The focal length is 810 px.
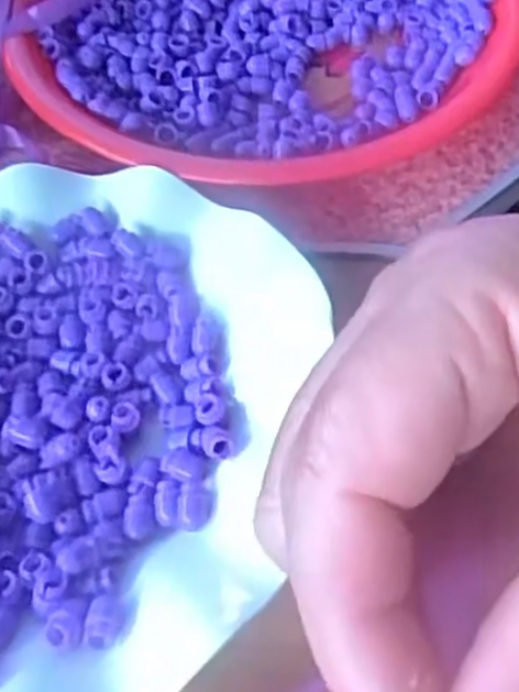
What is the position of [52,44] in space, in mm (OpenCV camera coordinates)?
(-89, -128, 343)

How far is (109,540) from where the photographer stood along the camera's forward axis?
0.243 m

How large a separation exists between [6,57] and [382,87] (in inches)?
6.12

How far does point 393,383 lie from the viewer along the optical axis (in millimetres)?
114

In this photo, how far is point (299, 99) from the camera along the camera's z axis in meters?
0.331

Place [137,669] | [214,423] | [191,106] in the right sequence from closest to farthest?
[137,669]
[214,423]
[191,106]

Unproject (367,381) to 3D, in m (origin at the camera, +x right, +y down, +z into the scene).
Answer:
(0.015, 0.005, 0.115)

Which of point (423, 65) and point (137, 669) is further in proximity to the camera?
point (423, 65)

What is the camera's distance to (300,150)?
0.305 meters

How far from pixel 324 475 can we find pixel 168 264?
181mm

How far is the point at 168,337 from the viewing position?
27.6cm

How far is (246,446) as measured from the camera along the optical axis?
0.821ft

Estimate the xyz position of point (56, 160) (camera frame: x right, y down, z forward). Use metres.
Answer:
(-0.083, -0.076, 0.336)

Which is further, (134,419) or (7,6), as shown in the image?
(7,6)

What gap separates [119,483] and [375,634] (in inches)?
5.87

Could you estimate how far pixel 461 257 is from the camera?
12.1cm

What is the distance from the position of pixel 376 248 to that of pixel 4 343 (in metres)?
0.132

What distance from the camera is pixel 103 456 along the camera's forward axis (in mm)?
252

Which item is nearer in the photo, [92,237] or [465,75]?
[92,237]

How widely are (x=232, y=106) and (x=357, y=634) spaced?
10.26 inches

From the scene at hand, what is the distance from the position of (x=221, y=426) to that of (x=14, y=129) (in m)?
0.165

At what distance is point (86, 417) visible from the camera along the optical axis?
25.9cm

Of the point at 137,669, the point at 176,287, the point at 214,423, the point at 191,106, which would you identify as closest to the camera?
the point at 137,669
